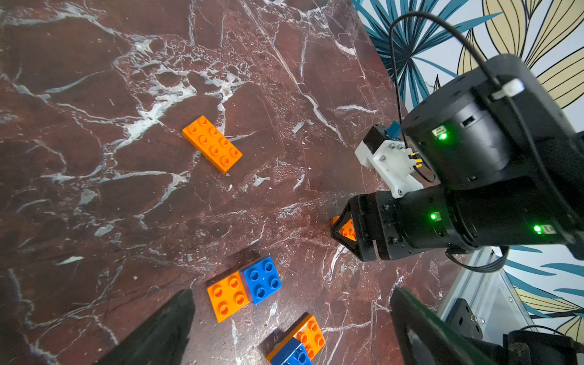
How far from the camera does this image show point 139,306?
0.177 m

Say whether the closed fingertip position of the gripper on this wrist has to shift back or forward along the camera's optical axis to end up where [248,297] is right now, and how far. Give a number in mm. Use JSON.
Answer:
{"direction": "forward", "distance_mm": 111}

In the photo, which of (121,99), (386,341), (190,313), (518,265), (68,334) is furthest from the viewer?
(518,265)

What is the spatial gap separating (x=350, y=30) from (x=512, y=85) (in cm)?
50.2

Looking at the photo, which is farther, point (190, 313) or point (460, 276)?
point (460, 276)

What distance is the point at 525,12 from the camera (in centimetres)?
36.7

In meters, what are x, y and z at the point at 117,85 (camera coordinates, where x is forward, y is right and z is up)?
(0.220, -0.187, 0.098)

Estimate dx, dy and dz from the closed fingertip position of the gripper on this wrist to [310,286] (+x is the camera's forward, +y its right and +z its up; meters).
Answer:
(0.163, 0.025, -0.074)

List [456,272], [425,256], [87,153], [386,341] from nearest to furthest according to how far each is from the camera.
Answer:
[87,153]
[386,341]
[425,256]
[456,272]

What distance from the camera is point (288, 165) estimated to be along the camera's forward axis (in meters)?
0.297

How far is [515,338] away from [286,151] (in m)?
0.390

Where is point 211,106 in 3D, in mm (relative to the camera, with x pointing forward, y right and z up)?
(266, -103, 92)

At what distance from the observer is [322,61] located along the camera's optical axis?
1.360 feet

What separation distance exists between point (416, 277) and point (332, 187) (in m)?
0.216

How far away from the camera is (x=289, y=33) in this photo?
15.27 inches

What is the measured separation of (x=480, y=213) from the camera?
15.7 cm

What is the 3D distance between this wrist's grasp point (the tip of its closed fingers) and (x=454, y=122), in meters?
0.141

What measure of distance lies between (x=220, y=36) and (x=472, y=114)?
0.329 metres

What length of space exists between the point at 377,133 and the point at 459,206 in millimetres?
119

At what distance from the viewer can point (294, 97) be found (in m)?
0.345

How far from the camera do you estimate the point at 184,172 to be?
227 mm

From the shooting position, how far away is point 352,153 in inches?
14.66

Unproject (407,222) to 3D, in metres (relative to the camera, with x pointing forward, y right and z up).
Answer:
(0.206, 0.118, -0.039)

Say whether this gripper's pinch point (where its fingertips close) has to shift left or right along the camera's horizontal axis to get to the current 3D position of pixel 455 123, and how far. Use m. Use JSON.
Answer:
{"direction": "right", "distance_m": 0.106}

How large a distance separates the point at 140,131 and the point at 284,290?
230 mm

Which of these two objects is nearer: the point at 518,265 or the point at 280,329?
the point at 280,329
